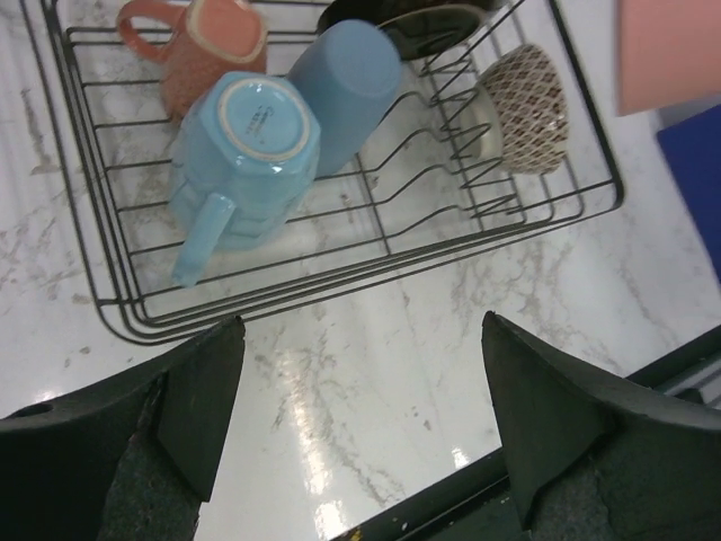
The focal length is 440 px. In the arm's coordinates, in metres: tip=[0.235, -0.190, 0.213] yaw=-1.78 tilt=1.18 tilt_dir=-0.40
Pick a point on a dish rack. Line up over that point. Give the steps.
Dish rack: pixel (414, 207)
Going straight down, the gripper lands at: (248, 362)
Offset right in the picture ≈ 0.145 m
Offset up in the picture ≈ 0.146 m
Picture right, in the arm's axes = (cos(yaw), sin(yaw)) = (cos(-1.78), sin(-1.78)) = (-0.208, -0.978)
Picture up, in the arm's axes = (-sin(yaw), cos(yaw)) = (0.978, -0.208)
Move = offset right × picture right + offset up × picture up = 0.145 × (-0.208, -0.978) + 0.146 × (0.978, -0.208) = (0.113, -0.172) m
Target = tip + move = (0.235, -0.190) + (0.113, -0.172) = (0.348, -0.362) m
Distance to move = √(0.113² + (-0.172)²) = 0.206 m
Lined up before the move (within 0.02 m)? 0.206 ≥ 0.02, so no
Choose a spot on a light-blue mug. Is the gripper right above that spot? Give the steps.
Light-blue mug: pixel (246, 151)
Going straight down, the gripper lands at: (248, 362)
Offset right in the picture ≈ -0.033 m
Offset up in the picture ≈ 0.093 m
Picture right, in the arm's axes = (cos(yaw), sin(yaw)) = (cos(-1.78), sin(-1.78)) = (-0.208, -0.978)
Picture up, in the arm's axes = (-sin(yaw), cos(yaw)) = (0.978, -0.208)
Move = offset right × picture right + offset up × picture up = -0.033 × (-0.208, -0.978) + 0.093 × (0.978, -0.208) = (0.098, 0.013) m
Target = tip + move = (0.235, -0.190) + (0.098, 0.013) = (0.333, -0.177) m
Distance to move = √(0.098² + 0.013²) = 0.099 m
Lined up (within 0.02 m)? 0.099 ≥ 0.02, so no
